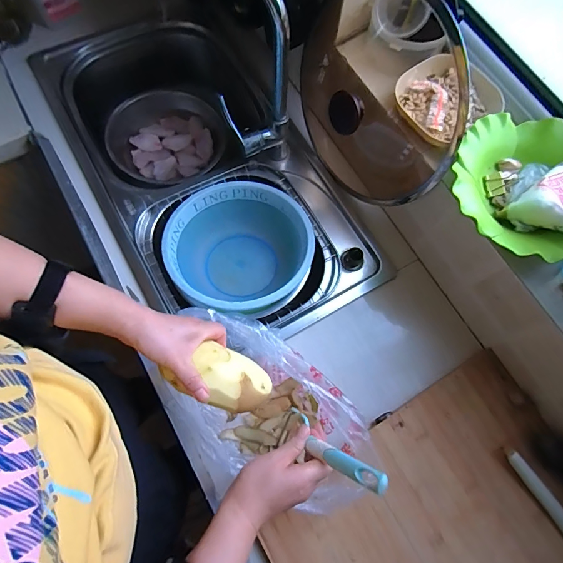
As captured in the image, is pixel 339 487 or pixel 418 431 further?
pixel 418 431

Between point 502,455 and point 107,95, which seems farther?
point 107,95

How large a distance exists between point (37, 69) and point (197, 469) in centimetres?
81.7

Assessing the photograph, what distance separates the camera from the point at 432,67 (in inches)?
21.99

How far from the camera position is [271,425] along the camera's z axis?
21.70 inches

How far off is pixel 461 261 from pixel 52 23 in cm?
92.9

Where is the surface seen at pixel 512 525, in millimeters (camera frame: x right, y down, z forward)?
(330, 350, 523)

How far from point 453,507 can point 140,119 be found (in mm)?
961

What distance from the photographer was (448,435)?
0.557m

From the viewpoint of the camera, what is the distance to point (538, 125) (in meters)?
0.517

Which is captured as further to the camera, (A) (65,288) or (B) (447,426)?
(B) (447,426)

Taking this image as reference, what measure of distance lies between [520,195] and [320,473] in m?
0.436

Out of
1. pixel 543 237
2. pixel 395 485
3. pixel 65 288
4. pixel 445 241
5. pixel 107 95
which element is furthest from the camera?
pixel 107 95

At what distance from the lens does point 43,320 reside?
1.214 ft

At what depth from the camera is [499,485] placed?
54.1cm

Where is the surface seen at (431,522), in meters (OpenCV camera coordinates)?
(0.212, 0.342, 0.518)

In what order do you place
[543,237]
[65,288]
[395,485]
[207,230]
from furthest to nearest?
[207,230] → [395,485] → [543,237] → [65,288]

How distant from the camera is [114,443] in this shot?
33.5cm

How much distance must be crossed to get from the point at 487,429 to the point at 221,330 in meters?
0.441

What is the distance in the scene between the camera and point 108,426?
340mm

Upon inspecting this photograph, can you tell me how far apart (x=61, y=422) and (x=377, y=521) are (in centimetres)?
44.0

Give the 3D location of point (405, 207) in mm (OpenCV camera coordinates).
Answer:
(205, -123, 604)

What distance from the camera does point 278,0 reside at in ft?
1.562
